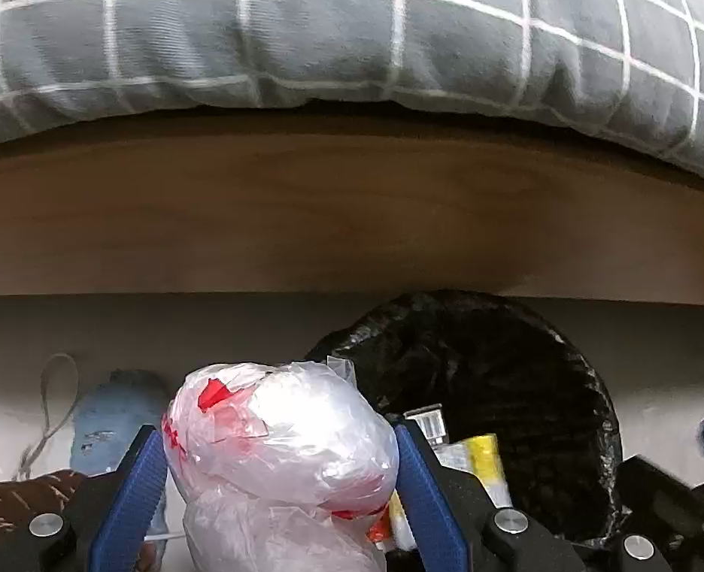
What's the length of the vector from the spot at pixel (219, 307) to the black-lined trash bin at (529, 372)?
Options: 39.2 cm | 63.6 cm | 24.2 cm
39.2 cm
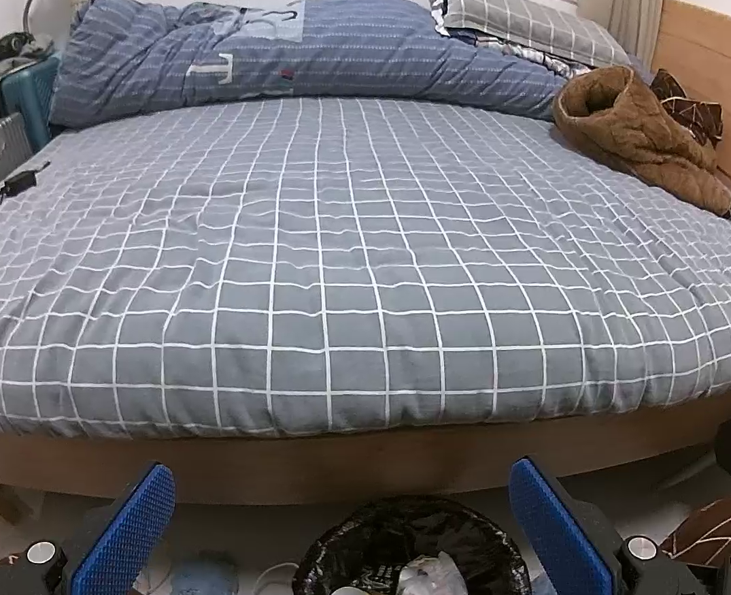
What's the length of the vector from the spot at pixel (445, 478) to the spot at pixel (280, 534)?
Options: 38.6 cm | 22.4 cm
38.6 cm
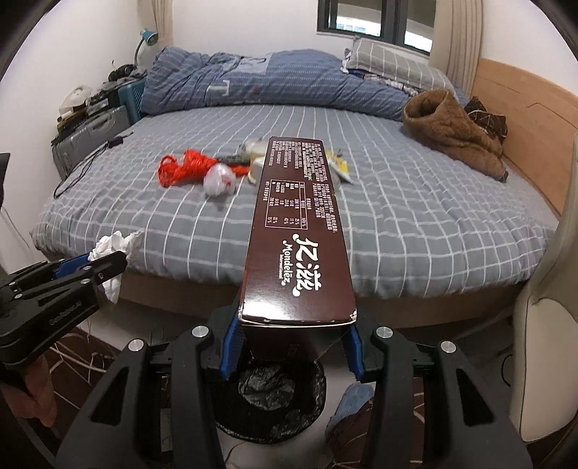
What's the length of the vector from the spot at pixel (116, 327) to the spot at pixel (483, 203)?
Options: 135.4 cm | 283.2 cm
135.4 cm
